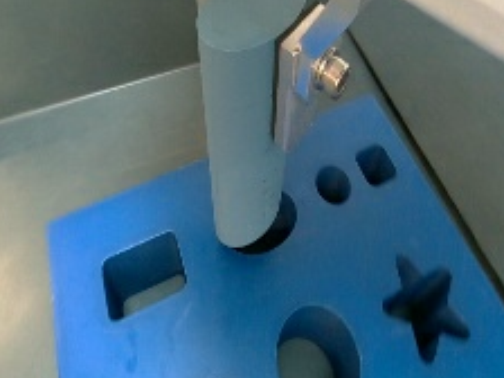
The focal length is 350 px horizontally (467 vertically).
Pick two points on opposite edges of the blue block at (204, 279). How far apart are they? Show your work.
Actual span ≈ 24.4 cm
Edges: (52, 279), (487, 279)
Span in pixels = 487 - 52 = 435 px
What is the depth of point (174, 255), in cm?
22.3
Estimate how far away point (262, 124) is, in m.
0.130
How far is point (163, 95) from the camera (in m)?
0.319
